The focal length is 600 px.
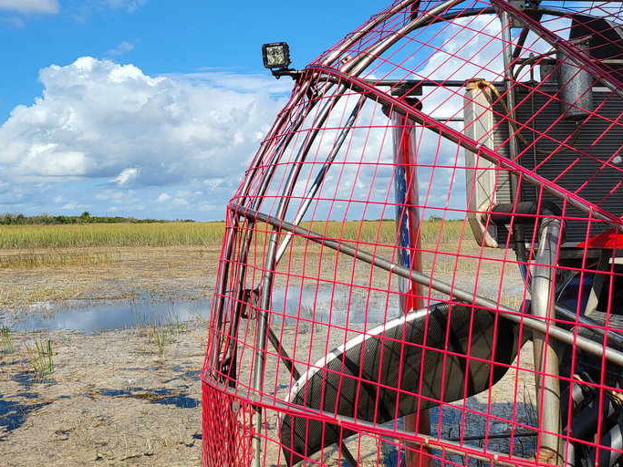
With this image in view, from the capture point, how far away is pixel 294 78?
7.33ft

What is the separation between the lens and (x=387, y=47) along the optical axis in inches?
87.3

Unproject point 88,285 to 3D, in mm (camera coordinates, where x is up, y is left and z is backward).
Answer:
(-873, 3718, -10036)

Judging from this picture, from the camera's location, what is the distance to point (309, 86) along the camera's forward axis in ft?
6.75

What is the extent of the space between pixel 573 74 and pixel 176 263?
12.0m

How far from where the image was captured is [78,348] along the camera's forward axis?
18.7ft

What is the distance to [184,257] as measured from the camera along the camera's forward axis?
1529 cm

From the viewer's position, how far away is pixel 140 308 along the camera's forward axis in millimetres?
7838

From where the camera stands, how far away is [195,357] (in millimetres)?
5308

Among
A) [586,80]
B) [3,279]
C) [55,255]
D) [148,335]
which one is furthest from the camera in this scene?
[55,255]

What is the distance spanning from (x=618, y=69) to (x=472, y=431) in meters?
2.13

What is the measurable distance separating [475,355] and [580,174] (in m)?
1.31

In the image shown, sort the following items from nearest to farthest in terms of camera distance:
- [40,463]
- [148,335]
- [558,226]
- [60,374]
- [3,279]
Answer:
1. [558,226]
2. [40,463]
3. [60,374]
4. [148,335]
5. [3,279]

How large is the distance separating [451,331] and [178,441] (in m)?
2.14

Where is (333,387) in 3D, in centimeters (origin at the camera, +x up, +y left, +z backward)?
(-47, -7, -186)

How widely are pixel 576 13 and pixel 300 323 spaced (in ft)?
15.2

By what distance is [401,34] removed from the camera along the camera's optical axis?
2.24 meters

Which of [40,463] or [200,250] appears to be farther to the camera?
[200,250]

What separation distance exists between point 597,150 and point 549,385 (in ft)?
5.89

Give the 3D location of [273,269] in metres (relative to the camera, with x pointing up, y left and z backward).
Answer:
(-0.11, 0.12, -1.83)

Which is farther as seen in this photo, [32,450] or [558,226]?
[32,450]

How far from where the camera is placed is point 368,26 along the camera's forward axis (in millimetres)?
2283

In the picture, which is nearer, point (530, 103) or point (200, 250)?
point (530, 103)
